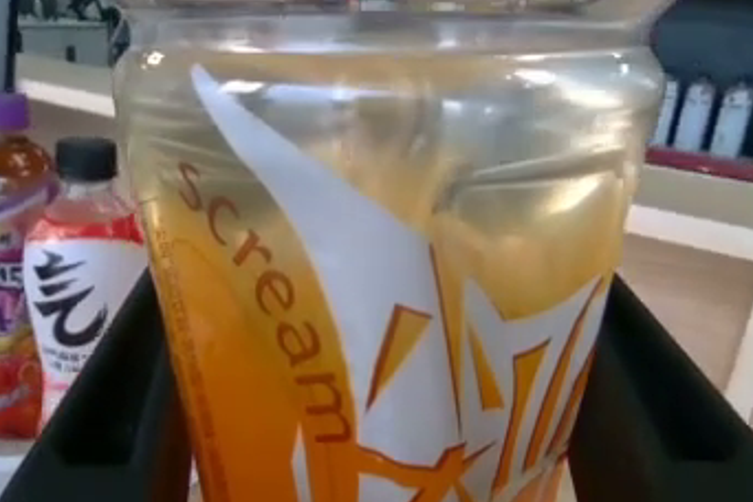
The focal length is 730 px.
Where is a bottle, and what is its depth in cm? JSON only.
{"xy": [3, 168], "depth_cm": 41.1}
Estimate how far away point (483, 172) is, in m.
0.072
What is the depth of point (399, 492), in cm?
8.4
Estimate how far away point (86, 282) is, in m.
0.351
